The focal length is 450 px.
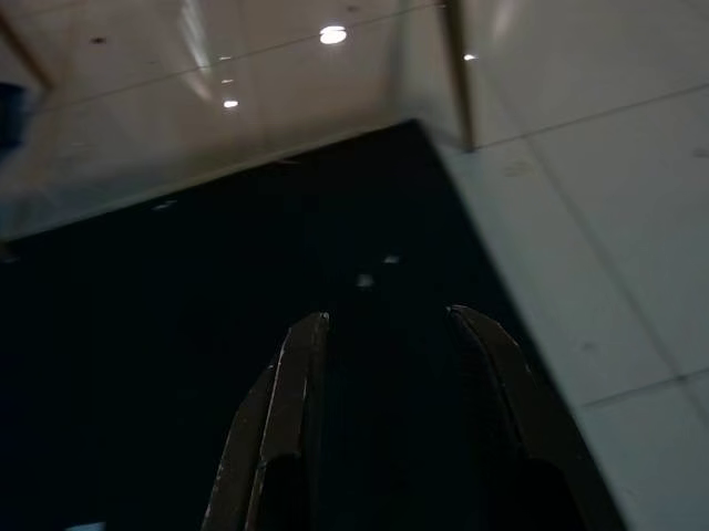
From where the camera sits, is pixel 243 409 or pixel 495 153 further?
pixel 495 153

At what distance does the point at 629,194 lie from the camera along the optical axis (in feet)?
2.83

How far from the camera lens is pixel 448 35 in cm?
76.9

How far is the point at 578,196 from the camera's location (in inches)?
34.34

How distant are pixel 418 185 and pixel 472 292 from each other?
0.853 ft

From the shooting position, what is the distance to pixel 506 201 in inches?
34.92

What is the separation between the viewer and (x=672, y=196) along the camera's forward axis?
0.85 m

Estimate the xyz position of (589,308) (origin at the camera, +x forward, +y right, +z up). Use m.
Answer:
(0.772, 0.404, -0.079)

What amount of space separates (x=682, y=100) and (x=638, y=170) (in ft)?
0.72

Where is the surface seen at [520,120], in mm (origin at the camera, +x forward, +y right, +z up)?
(985, 362, 312)

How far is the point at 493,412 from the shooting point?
0.255 feet

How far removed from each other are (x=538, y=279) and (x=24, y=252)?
3.506 feet

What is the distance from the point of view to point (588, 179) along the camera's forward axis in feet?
2.91

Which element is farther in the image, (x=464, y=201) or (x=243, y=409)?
(x=464, y=201)

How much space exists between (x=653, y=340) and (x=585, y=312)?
10.7cm

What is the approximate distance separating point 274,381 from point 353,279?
0.76 m

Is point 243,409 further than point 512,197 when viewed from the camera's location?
No

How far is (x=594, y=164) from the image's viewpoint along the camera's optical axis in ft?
2.96

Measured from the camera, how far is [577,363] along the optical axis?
73.0 centimetres

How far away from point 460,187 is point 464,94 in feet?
0.58

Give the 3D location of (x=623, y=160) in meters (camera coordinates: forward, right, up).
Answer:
(0.896, 0.536, 0.203)
